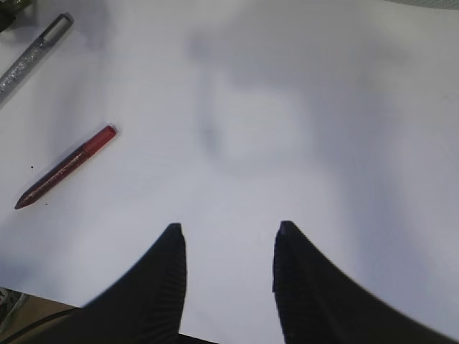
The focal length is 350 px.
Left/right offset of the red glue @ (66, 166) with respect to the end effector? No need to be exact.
left by 16cm
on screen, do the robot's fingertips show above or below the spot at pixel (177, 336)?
above
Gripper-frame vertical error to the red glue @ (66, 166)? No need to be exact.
down by 8cm
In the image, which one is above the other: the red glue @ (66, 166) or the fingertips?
the red glue @ (66, 166)
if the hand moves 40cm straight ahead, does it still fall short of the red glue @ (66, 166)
nope
